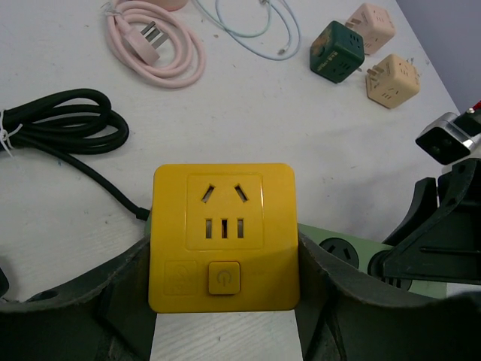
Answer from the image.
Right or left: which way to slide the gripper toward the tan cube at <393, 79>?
Right
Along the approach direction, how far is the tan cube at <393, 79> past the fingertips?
0.330m
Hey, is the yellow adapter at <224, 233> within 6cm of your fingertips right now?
Yes
